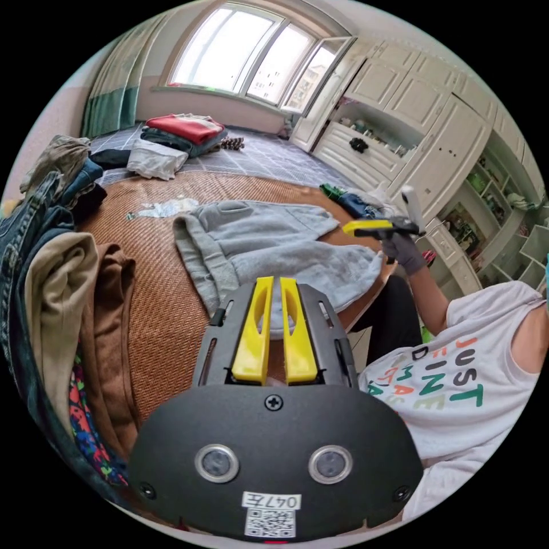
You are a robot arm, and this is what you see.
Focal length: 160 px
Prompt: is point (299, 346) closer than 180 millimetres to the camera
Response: yes

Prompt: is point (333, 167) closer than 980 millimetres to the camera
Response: no

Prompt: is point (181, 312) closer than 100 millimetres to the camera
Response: no

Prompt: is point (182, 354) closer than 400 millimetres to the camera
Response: yes

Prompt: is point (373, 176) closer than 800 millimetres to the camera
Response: no

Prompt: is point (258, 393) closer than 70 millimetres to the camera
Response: yes

